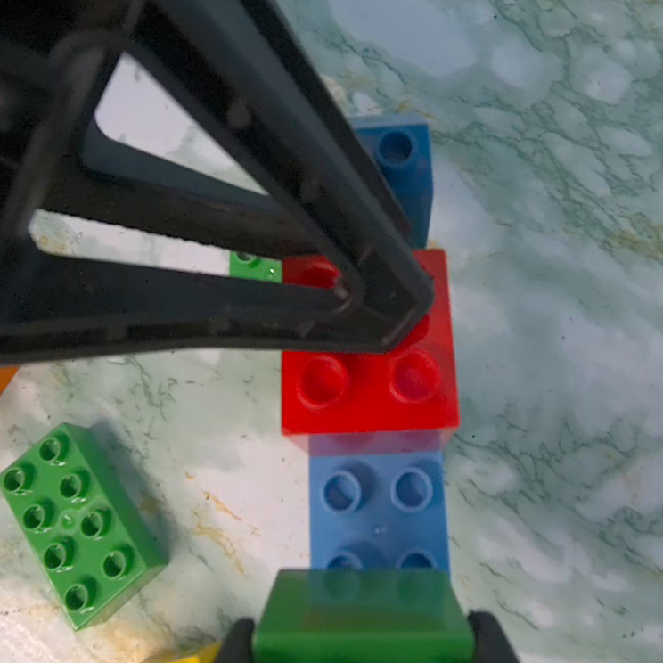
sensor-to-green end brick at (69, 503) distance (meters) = 0.217
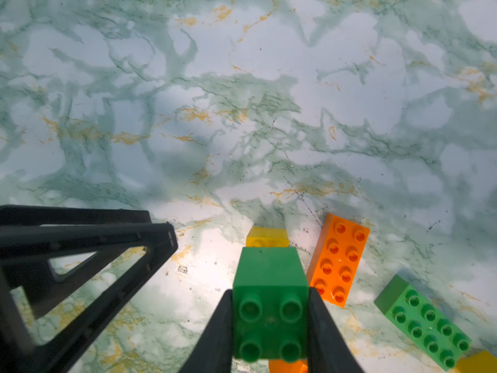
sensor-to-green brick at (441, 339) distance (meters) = 0.167
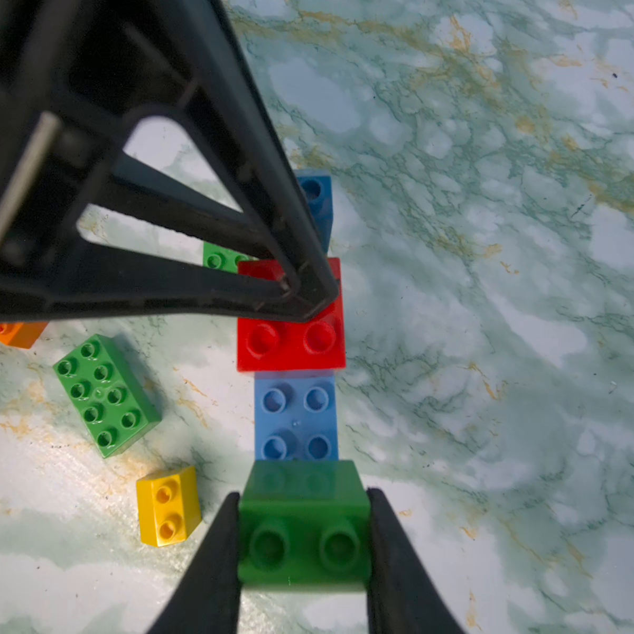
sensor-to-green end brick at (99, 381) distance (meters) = 0.210
